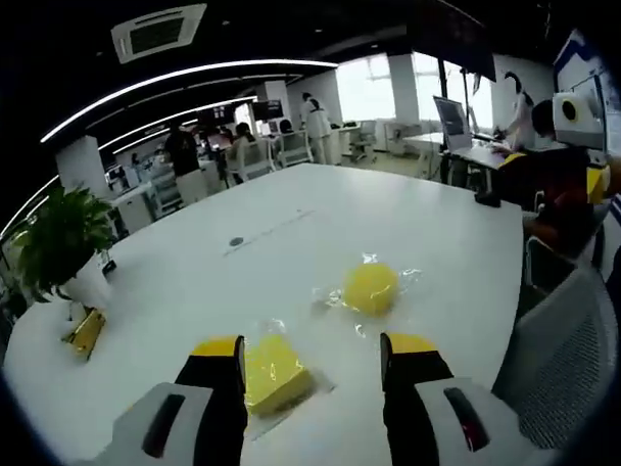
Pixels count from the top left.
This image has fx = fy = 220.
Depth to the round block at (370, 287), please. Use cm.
roughly 28.9 centimeters

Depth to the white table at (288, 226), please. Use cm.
roughly 57.6 centimeters

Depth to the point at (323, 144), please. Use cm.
roughly 352.1 centimeters

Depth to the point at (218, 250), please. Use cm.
roughly 51.9 centimeters

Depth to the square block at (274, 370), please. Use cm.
roughly 19.6 centimeters

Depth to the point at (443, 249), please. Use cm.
roughly 38.4 centimeters

